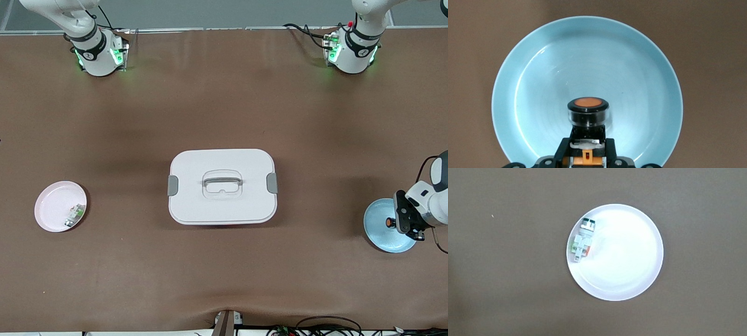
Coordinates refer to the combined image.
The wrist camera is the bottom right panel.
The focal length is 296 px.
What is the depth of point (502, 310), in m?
0.599
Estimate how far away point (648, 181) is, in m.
0.565
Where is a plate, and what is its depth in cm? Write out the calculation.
Position in the image: (629, 266)
Edge pixels: (566, 252), (663, 252)
Apparent size = 663 − 566 = 97 px
True size ≈ 18.5 cm
Depth = focal length × true size / apparent size = 296 × 18.5 / 97 = 56.5 cm
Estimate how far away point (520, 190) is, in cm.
57.6
